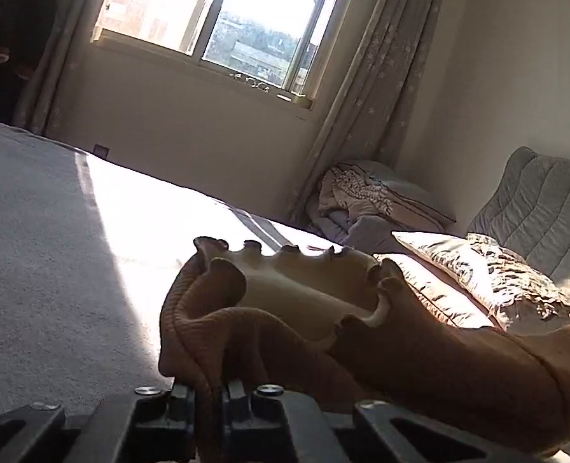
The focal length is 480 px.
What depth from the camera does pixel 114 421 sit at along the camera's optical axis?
0.08m

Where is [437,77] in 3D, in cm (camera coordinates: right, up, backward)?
(92.2, 89.8, -259.2)

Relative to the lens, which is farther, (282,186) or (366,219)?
(282,186)

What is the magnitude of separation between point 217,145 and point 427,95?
1.25 m

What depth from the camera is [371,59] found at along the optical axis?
2.42 metres

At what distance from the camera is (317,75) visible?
8.440ft

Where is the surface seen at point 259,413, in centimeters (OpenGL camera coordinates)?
(-0.5, -4.0, -10.0)

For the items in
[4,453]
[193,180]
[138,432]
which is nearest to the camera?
[4,453]

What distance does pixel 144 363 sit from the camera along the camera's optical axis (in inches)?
19.17

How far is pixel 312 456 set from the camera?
73 millimetres

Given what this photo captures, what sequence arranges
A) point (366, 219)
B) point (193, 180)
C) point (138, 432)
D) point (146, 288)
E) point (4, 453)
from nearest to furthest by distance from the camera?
point (4, 453) → point (138, 432) → point (146, 288) → point (366, 219) → point (193, 180)

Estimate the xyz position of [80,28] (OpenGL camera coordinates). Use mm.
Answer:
(-1008, 1062, -2115)

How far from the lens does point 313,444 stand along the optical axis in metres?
0.08

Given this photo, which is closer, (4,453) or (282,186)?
(4,453)

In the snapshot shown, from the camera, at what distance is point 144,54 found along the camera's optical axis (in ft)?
7.54

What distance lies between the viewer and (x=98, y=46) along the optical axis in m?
2.22

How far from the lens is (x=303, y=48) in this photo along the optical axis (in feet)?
8.58

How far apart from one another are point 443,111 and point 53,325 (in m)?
2.47

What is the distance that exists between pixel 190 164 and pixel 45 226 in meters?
1.77

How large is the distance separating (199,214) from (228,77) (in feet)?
4.58

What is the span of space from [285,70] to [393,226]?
3.953ft

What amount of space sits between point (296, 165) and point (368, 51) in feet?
2.45
